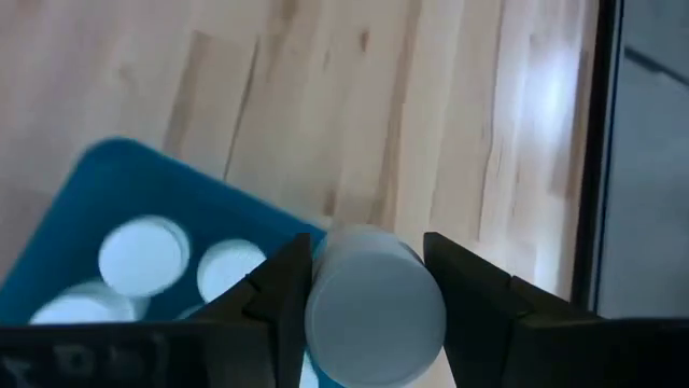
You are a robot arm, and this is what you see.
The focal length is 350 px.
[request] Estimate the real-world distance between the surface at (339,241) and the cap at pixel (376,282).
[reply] approximately 0.018 metres
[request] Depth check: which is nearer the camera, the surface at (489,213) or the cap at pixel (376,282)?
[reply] the cap at pixel (376,282)
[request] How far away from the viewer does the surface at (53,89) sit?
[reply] approximately 0.225 metres
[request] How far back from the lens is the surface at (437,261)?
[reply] approximately 0.090 metres
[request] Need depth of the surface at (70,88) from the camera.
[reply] approximately 0.228 metres
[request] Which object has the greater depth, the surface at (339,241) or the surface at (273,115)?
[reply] the surface at (273,115)
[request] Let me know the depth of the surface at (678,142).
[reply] approximately 0.461 metres
